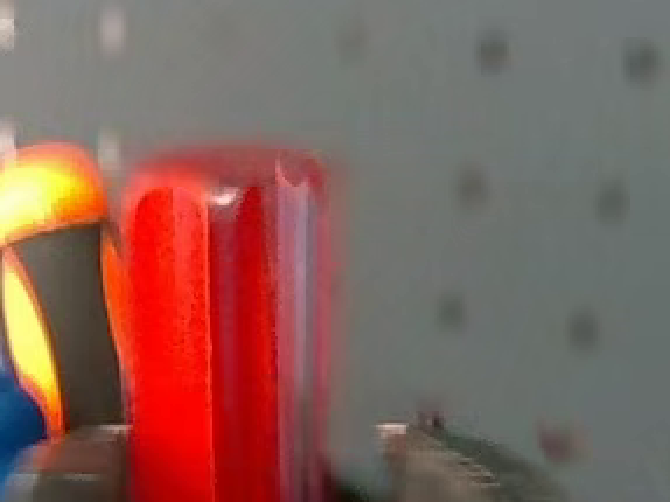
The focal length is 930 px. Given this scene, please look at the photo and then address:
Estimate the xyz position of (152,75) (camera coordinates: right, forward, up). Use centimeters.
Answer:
(-3.6, 18.2, 3.4)

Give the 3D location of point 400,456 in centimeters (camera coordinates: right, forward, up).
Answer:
(0.7, 10.6, -2.3)

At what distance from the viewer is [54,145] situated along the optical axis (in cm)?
18.6

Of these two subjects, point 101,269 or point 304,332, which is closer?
point 304,332

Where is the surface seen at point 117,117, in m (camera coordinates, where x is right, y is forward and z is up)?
(-0.043, 0.184, 0.027)

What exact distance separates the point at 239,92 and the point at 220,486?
9.9cm

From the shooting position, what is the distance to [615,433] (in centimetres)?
17.9

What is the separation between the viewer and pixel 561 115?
0.172 m

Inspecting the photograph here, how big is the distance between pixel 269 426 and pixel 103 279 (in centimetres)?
3.8

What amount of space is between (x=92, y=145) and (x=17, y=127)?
0.017 metres

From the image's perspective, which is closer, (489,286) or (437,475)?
(437,475)

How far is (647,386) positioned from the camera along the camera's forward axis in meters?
0.177

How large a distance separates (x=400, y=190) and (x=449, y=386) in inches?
1.53

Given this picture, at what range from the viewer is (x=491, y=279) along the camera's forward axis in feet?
0.585

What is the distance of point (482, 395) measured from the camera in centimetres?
18.2

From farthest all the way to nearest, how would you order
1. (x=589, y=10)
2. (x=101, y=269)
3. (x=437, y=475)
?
(x=589, y=10), (x=101, y=269), (x=437, y=475)

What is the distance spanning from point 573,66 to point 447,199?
3.0 centimetres

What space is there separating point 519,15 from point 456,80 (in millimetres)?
14

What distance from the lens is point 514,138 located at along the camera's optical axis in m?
0.174

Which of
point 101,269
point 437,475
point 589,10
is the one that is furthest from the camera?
point 589,10

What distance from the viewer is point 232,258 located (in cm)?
9.8

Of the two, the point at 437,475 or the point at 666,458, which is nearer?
the point at 437,475

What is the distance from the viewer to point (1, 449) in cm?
11.3
